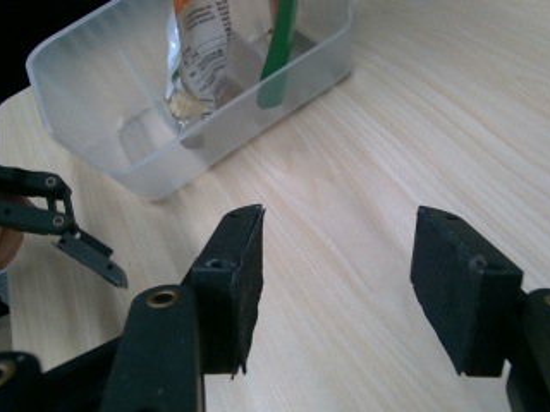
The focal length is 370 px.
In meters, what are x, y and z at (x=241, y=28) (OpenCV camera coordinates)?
(-0.033, -0.182, 0.384)

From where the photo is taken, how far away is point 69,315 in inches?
11.16

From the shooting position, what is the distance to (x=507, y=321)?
0.068m

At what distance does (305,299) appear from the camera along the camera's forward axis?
0.764 ft

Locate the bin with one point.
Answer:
(110,146)

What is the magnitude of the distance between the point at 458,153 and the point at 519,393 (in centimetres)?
21.9

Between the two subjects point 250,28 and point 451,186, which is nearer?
point 451,186

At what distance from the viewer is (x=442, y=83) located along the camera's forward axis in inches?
11.45

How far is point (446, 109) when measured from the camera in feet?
0.906

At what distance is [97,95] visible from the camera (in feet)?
1.171

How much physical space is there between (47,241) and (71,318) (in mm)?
85

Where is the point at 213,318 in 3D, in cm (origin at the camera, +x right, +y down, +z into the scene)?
(-1.2, 2.2, 7.3)

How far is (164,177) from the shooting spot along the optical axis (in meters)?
0.291

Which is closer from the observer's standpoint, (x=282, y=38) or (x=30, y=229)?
(x=30, y=229)

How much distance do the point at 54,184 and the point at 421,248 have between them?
196mm

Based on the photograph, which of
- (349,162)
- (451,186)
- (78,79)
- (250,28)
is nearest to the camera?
(451,186)

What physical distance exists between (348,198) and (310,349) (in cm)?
10.4

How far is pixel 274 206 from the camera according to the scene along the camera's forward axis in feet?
0.912
